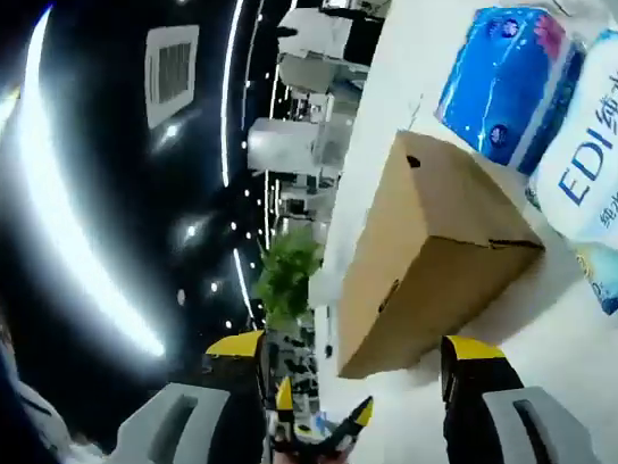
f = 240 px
Depth check: is pixel column 468, row 134 in front of the shoe box at column 432, row 255 from the camera's point of view? Answer: No.
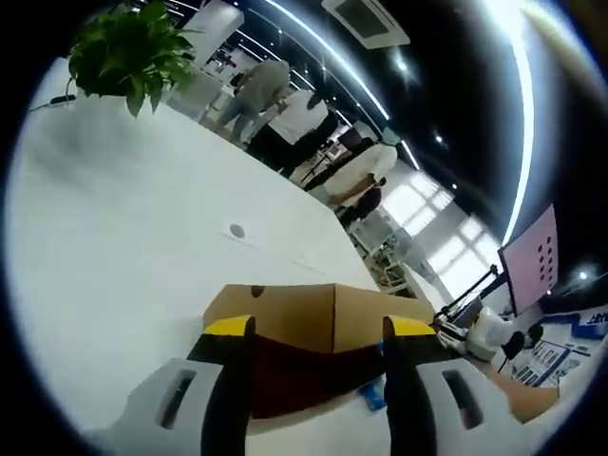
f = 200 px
Depth check: is pixel column 180, row 350 in front of pixel column 340, row 102 from the camera's point of view? Answer: Yes.
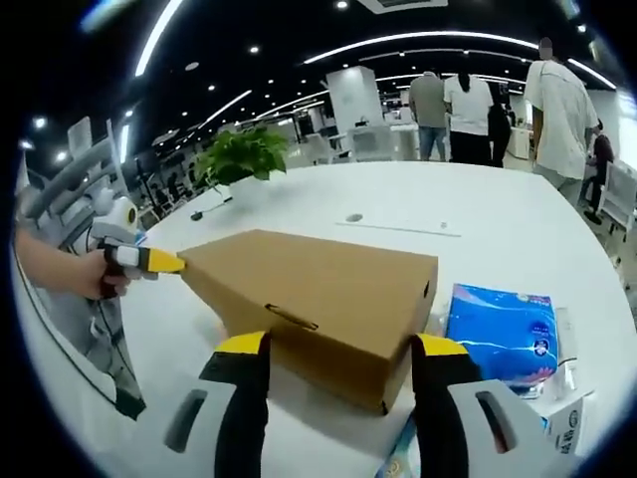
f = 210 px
Depth check: is the potted plant at column 240, row 154 in front of the shoe box at column 318, row 290 from the camera's point of view? Answer: No.
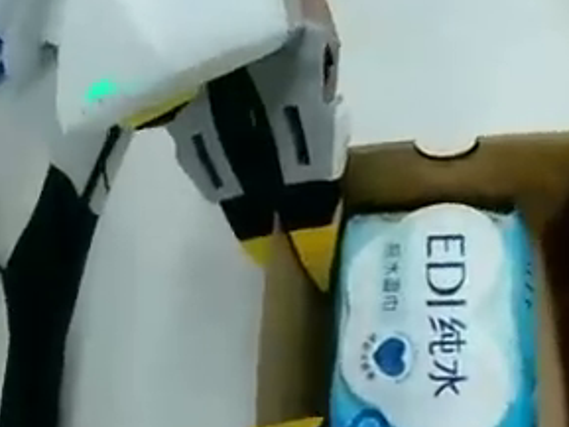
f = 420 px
Depth check: is pixel column 554, row 144 in front of pixel column 235, row 317 from the camera's point of view? Answer: Yes.
